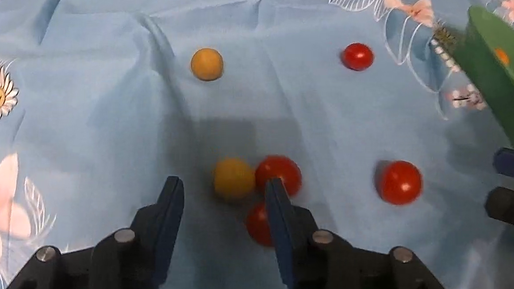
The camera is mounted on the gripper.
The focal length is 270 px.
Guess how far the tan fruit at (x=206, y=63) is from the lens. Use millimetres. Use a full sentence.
The tan fruit at (x=206, y=63) lies at roughly 205 millimetres from the camera.

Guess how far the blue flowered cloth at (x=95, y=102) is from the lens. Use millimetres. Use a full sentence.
The blue flowered cloth at (x=95, y=102) lies at roughly 189 millimetres from the camera.

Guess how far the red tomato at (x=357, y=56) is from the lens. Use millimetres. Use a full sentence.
The red tomato at (x=357, y=56) lies at roughly 220 millimetres from the camera.

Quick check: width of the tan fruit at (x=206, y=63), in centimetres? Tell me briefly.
The tan fruit at (x=206, y=63) is roughly 2.6 centimetres across.

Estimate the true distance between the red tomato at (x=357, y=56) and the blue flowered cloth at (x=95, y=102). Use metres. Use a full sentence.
In the real scene, the red tomato at (x=357, y=56) and the blue flowered cloth at (x=95, y=102) are separated by 0.223 metres, point to point.

